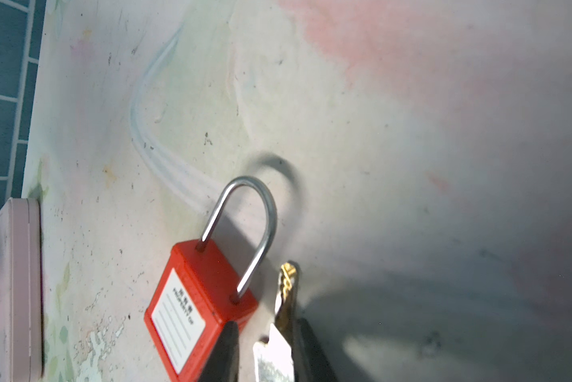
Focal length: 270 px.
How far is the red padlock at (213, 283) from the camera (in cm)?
10.6
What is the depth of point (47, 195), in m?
0.321
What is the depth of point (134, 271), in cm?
18.0
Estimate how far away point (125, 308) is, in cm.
18.6
